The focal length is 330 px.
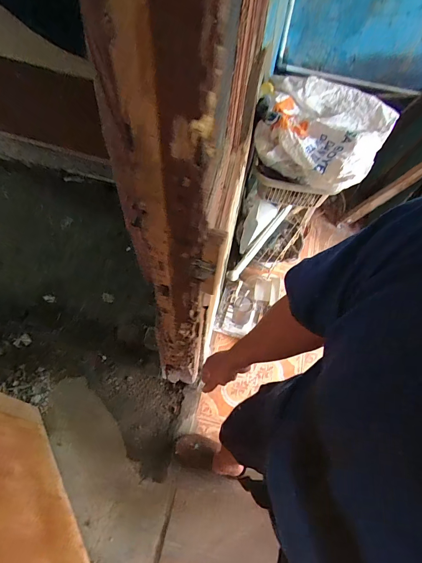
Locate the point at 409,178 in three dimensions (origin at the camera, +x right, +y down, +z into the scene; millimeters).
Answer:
(853, -442, 1401)

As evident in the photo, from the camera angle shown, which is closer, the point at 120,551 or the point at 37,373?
the point at 120,551

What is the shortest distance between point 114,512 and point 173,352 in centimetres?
65.0

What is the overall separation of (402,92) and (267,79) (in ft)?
2.811

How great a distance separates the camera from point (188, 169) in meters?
0.362

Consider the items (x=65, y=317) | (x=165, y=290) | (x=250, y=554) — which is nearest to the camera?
(x=165, y=290)

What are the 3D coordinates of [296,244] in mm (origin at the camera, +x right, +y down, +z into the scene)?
(398, -171, 1527)

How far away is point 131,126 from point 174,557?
1337 millimetres

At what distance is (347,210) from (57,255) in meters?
1.490

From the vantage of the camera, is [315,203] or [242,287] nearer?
[315,203]

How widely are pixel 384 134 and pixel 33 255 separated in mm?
1517

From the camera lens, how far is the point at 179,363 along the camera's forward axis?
3.549 ft

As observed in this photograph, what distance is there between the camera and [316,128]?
47.26 inches

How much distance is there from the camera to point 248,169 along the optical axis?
4.569 feet

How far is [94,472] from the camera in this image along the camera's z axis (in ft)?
3.837

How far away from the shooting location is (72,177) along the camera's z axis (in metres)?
1.956

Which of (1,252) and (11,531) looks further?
(1,252)

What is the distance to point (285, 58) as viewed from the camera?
5.458 ft

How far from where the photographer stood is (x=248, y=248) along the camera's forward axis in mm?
1421

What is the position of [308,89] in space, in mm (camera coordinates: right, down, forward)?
(371, -727, 1235)

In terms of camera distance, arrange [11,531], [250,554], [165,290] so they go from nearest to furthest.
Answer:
[165,290] → [11,531] → [250,554]

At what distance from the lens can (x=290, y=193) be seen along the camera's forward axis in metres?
1.316

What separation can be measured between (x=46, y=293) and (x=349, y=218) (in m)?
1.567
